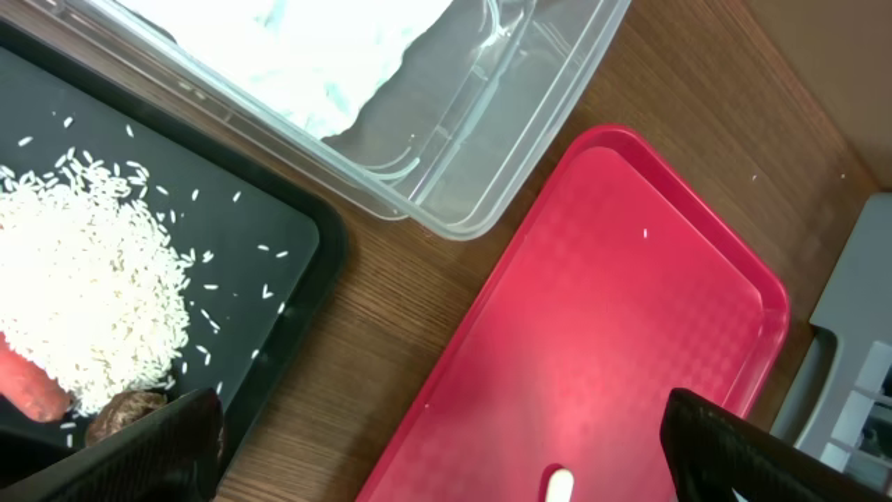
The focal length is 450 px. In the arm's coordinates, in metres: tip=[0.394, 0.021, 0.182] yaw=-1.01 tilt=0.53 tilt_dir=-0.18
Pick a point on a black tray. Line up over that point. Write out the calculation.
Black tray: at (53, 89)
Where the gripper would land: (330, 286)
Gap right in the image: about -0.129 m
Gap up in the image: about 0.101 m
Image right, in the arm's axes = (cos(yaw), sin(yaw)) = (cos(-1.01), sin(-1.01)) = (0.532, -0.847)
Image up, in the arm's axes = (-sin(yaw), cos(yaw)) = (0.847, 0.532)
Move = gap right * image right + gap up * image up = -0.129 * (0.532, -0.847) + 0.101 * (0.847, 0.532) = (0.017, 0.163) m
Target = tip + move = (0.394, 0.021) + (0.017, 0.163) = (0.411, 0.184) m
Length of the move = sqrt(0.017^2 + 0.163^2) = 0.164 m
Already lined up (within 0.02 m)? 0.164 >= 0.02, so no
